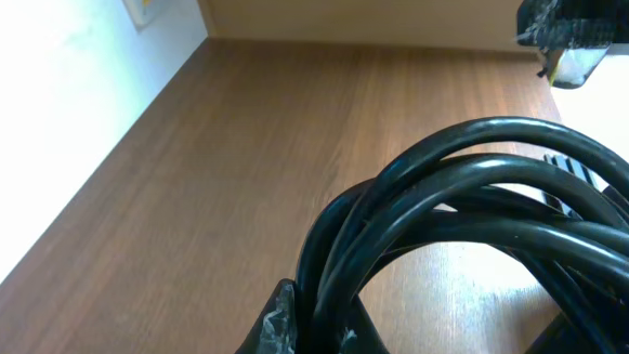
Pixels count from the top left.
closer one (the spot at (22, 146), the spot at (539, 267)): spot at (539, 267)
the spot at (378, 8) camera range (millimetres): 787
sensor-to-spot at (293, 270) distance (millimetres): 469
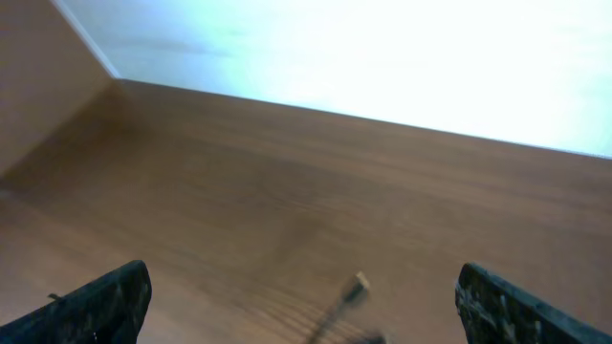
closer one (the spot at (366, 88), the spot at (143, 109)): spot at (366, 88)
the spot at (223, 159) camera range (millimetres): 642
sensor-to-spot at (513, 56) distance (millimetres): 436
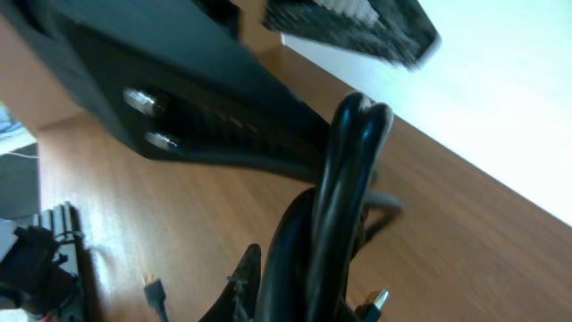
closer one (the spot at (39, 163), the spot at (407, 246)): spot at (407, 246)
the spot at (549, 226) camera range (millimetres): 504
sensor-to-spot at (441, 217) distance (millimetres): 529
